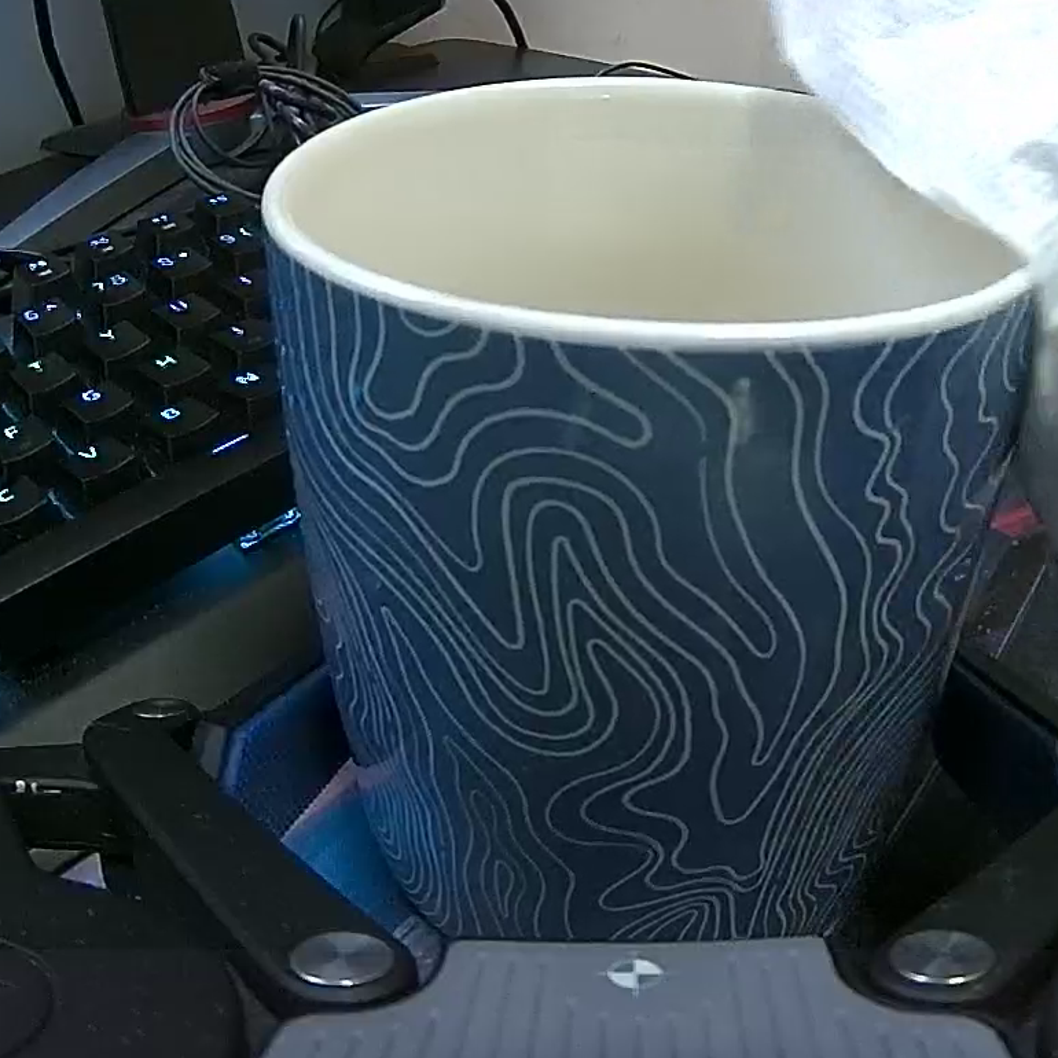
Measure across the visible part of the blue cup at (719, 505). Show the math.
Actual span ≈ 6.6 cm
Edge pixels: (305, 528), (995, 490)
Span in pixels = √((995 - 305)² + (528 - 490)²) = 691 px
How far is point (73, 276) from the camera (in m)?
0.224
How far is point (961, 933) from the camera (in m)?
0.064
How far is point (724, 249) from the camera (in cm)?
14.1
